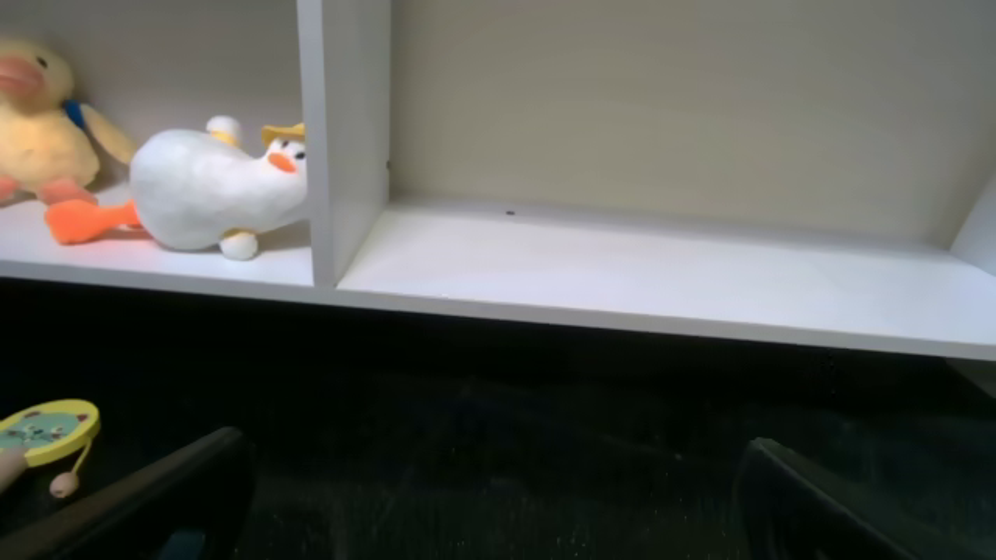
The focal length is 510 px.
<question>teleop check: sideways distance from claw to the rattle @ (45,431)?
Options: 0.25 m right | 0.25 m left</question>
<answer>0.25 m left</answer>
<question>Advance the TCP 0.09 m along its approach direction: would it remain short of the rattle @ (45,431)?
Options: No | Yes</question>
<answer>Yes</answer>
